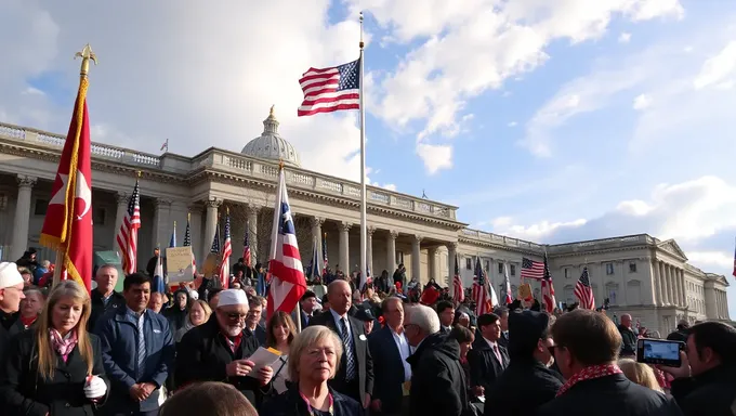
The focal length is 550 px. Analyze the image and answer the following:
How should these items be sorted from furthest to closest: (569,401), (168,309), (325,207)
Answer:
(325,207), (168,309), (569,401)

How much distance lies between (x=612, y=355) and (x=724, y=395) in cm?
103

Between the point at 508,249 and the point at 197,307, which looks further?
the point at 508,249

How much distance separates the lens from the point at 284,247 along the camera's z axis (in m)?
8.75

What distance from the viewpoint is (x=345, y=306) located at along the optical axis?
6566 millimetres

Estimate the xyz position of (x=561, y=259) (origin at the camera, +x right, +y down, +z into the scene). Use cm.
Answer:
(2737, 728, 7762)

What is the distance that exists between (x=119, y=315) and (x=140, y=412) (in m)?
1.00

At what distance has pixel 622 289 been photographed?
240 feet

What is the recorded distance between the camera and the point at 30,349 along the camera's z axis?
429cm

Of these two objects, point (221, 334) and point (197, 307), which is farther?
point (197, 307)

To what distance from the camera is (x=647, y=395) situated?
294 cm

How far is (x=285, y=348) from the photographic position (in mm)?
5703

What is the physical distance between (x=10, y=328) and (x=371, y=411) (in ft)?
12.5

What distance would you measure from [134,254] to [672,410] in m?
12.8

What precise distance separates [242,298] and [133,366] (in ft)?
4.96

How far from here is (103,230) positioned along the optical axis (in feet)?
115

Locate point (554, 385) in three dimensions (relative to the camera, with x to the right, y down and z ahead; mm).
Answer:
(1326, 1257, 3891)

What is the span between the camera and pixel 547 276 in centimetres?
2306

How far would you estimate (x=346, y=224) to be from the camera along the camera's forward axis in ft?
140

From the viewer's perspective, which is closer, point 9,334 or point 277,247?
point 9,334

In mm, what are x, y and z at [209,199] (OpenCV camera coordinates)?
(-10004, -512, 34562)

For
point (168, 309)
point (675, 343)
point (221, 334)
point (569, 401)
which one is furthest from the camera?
point (168, 309)

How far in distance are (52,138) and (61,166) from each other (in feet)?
93.4
